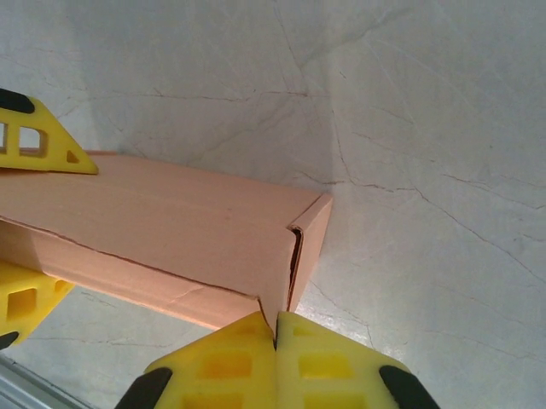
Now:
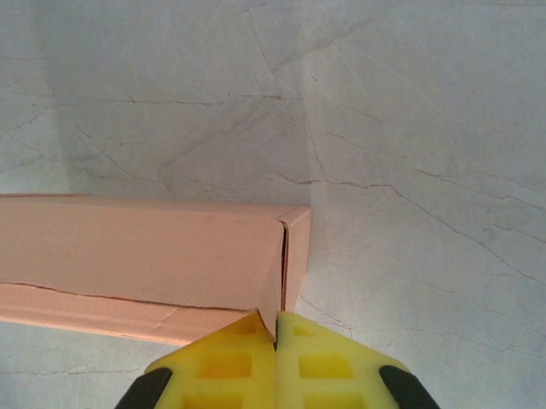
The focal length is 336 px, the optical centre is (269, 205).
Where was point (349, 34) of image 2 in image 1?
[382, 26]
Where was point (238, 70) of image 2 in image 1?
[264, 65]
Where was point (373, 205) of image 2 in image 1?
[397, 209]
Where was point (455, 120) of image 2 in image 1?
[493, 123]
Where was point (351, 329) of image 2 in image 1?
[368, 326]
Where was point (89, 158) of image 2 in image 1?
[121, 151]
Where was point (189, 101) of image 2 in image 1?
[215, 97]
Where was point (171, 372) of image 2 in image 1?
on the gripper
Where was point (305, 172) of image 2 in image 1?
[330, 173]
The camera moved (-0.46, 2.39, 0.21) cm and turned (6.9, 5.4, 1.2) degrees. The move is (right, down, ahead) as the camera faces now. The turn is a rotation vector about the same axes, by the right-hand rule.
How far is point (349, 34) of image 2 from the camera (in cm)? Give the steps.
In image 1: (382, 26)
Lens distortion: small
With the camera's turn undone = (382, 26) rotated by (-6.9, -5.4, -1.2) degrees = (340, 77)
Shift in y = 77 - 34 = 43 px
Pixels from centre = 77 - 205 = -128 px
Depth = (focal length · move down - pixels from centre · move ahead) / shift = (336 · 2.39 - (-128) · 0.21) / 43 = (803.04 - (-26.88)) / 43 = 829.92 / 43 = 19.3 cm
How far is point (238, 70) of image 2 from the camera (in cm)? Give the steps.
In image 1: (264, 65)
Lens distortion: small
With the camera's turn undone = (264, 65) rotated by (-6.9, -5.4, -1.2) degrees = (231, 110)
Shift in y = 110 - 70 = 40 px
Pixels from centre = 110 - 205 = -95 px
Depth = (focal length · move down - pixels from centre · move ahead) / shift = (336 · 2.39 - (-95) · 0.21) / 40 = (803.04 - (-19.95)) / 40 = 822.99 / 40 = 20.6 cm
